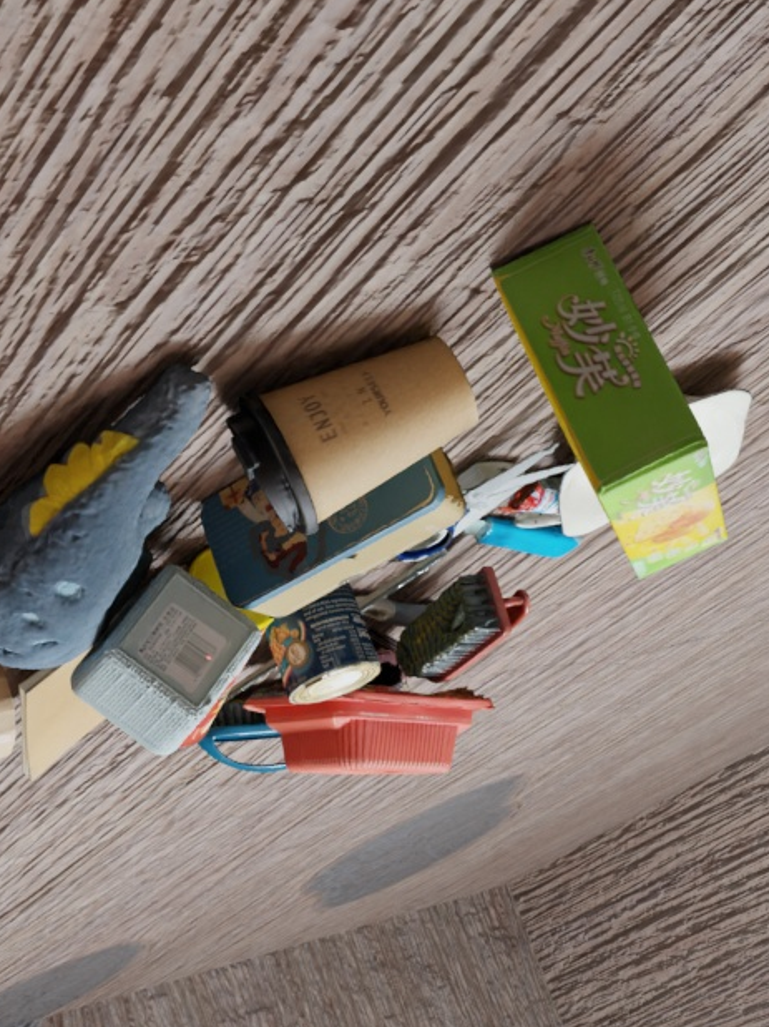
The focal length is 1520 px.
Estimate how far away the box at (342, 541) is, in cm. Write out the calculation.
Edge pixels: (195, 577), (444, 452)
True size parallel to the image plane ≈ 18.5 cm
Apparent size = √((444 − 195)² + (577 − 452)²) = 279 px
Distance = focal length × true size ÷ apparent size = 1520 × 18.5 ÷ 279 = 100.8 cm
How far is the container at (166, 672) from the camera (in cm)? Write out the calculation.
Edge pixels: (220, 595), (117, 727)
True size parallel to the image plane ≈ 11.2 cm
Apparent size = √((220 − 117)² + (727 − 595)²) = 167 px
Distance = focal length × true size ÷ apparent size = 1520 × 11.2 ÷ 167 = 101.9 cm
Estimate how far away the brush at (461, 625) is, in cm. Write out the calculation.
Edge pixels: (414, 678), (517, 590)
True size parallel to the image plane ≈ 11.7 cm
Apparent size = √((517 − 414)² + (678 − 590)²) = 135 px
Distance = focal length × true size ÷ apparent size = 1520 × 11.7 ÷ 135 = 131.7 cm
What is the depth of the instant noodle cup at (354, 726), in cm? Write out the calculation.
Edge pixels: (245, 705), (493, 705)
True size parallel to the image plane ≈ 22.2 cm
Apparent size = 493 − 245 = 248 px
Distance = focal length × true size ÷ apparent size = 1520 × 22.2 ÷ 248 = 136.1 cm
